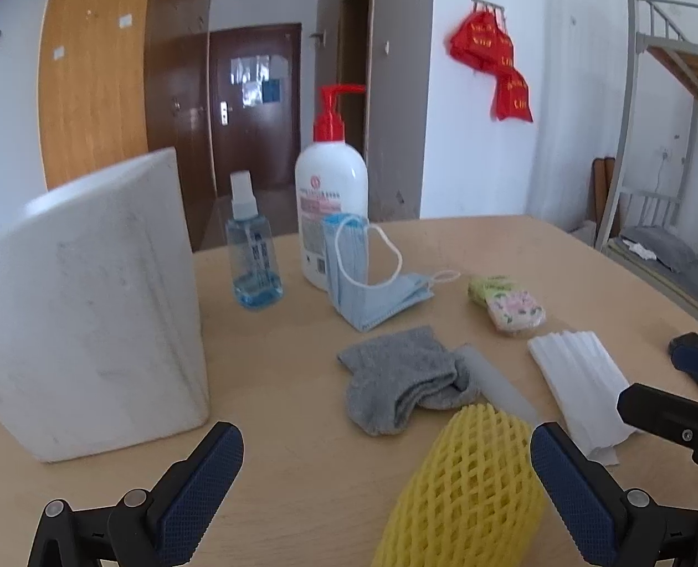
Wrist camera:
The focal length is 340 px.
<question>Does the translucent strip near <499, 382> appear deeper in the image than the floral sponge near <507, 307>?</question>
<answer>no</answer>
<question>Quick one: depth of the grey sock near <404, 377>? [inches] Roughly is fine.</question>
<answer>8 inches</answer>
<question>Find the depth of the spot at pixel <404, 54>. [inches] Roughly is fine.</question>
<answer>59 inches</answer>
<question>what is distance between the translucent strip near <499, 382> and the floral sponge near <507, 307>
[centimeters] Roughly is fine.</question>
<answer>9 centimeters</answer>
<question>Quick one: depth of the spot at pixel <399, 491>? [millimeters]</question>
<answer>159 millimeters</answer>
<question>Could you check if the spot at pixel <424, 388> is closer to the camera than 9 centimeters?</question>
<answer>no</answer>
